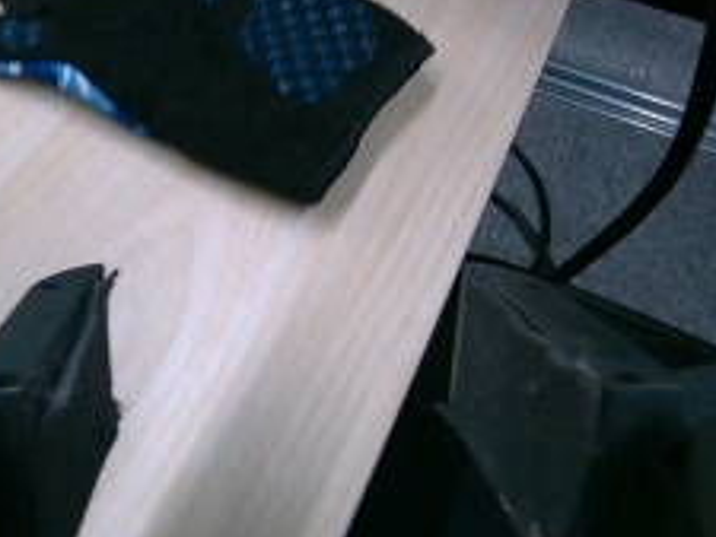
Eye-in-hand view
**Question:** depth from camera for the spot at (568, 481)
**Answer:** ~3.1 in

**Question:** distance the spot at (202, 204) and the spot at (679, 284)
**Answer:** ~43.2 in

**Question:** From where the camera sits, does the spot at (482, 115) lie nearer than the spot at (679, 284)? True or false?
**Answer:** true

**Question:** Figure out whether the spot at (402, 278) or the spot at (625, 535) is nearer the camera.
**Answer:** the spot at (625, 535)

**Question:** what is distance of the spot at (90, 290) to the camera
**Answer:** ~3.5 in

